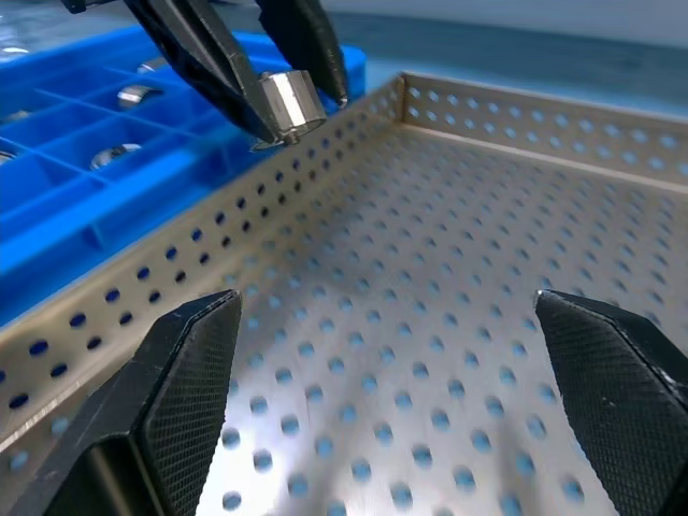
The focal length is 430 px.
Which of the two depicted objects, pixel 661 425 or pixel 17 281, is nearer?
pixel 661 425

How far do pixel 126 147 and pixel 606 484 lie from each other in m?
0.277

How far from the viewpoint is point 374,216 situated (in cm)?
24.4

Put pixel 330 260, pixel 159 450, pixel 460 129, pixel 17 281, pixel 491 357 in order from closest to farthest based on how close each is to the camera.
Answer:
pixel 159 450, pixel 17 281, pixel 491 357, pixel 330 260, pixel 460 129

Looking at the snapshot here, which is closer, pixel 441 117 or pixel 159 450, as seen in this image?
pixel 159 450

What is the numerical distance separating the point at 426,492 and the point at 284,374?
66 mm

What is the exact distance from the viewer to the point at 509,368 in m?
0.166

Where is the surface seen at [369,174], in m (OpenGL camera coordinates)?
(0.023, 0.056, -0.277)

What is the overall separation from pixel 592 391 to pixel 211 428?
0.072 m

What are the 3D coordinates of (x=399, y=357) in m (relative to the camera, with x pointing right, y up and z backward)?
(0.026, -0.040, -0.172)

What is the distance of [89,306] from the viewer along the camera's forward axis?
0.160m

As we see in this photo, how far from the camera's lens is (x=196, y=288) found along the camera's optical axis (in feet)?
0.665

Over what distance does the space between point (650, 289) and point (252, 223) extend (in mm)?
196

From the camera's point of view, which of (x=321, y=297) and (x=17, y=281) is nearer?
(x=17, y=281)

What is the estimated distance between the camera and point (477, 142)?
0.308 m

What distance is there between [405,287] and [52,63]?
0.325m

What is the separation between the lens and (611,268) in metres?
0.205

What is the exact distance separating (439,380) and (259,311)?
83 millimetres

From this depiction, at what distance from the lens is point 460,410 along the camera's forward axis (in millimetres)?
154

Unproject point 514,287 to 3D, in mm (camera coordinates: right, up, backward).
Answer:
(85, -13, -198)

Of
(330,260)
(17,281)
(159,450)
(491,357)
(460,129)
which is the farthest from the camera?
(460,129)

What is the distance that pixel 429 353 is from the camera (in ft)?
0.567

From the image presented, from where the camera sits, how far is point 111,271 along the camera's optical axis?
0.163 metres
